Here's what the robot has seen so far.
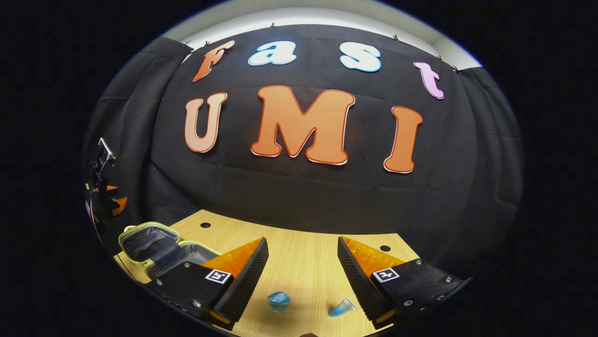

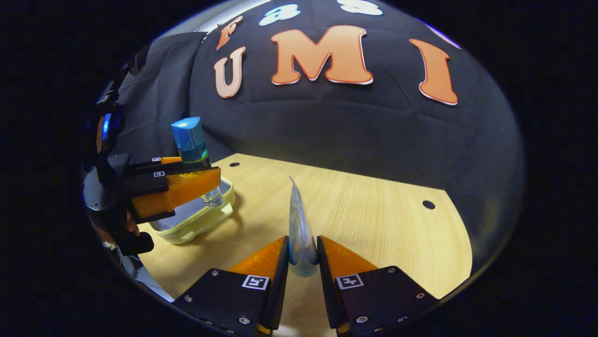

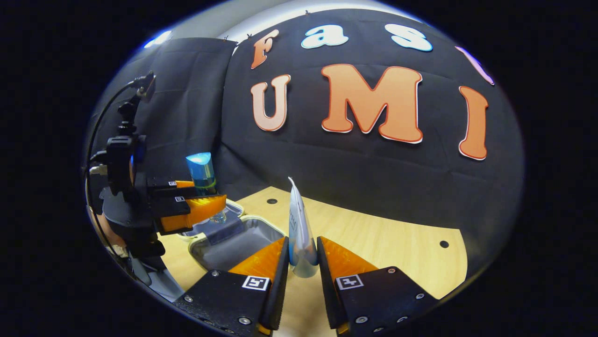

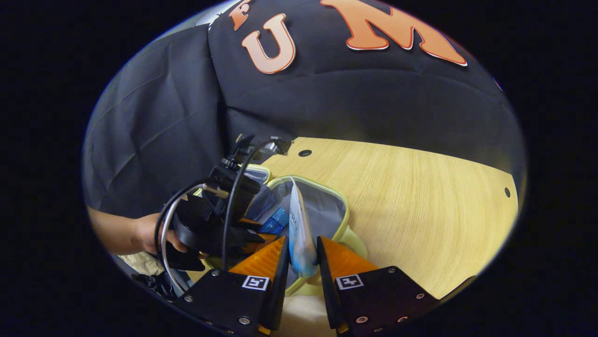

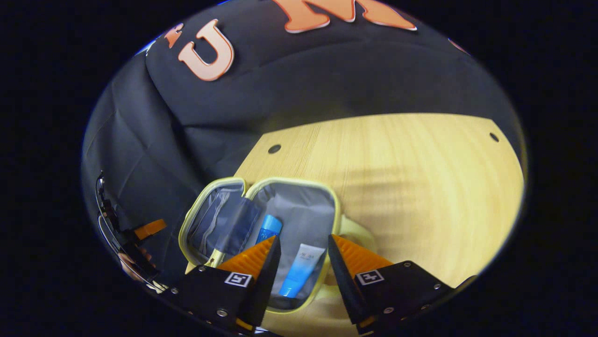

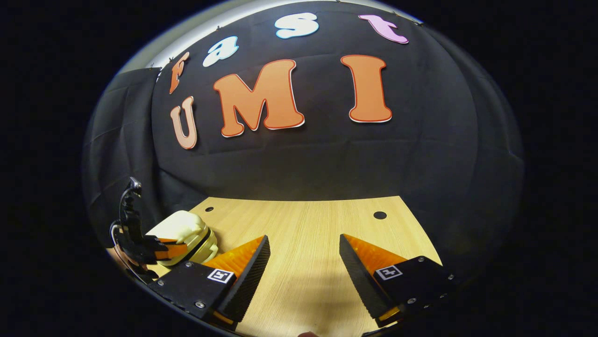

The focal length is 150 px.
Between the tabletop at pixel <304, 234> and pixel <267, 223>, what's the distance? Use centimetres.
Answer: 16.1 cm
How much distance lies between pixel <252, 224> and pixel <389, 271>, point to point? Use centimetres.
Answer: 56.1 cm
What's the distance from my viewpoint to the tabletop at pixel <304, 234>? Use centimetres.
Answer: 46.4 cm
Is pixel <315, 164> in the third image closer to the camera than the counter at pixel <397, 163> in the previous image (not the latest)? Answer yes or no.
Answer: no
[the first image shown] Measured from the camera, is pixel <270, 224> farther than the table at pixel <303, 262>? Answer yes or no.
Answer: yes
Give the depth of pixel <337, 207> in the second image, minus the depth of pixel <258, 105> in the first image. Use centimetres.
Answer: -9.5 cm
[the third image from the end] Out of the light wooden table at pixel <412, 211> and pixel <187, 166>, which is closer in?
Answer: the light wooden table at pixel <412, 211>
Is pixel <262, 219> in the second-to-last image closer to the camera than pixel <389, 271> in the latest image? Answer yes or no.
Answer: no
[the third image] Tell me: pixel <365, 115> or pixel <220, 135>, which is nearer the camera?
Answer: pixel <365, 115>
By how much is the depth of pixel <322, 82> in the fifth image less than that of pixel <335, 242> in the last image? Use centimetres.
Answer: 7.2 cm
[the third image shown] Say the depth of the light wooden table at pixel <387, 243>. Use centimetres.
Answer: 40.2 cm
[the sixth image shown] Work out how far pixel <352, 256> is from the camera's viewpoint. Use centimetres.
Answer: 10.0 cm
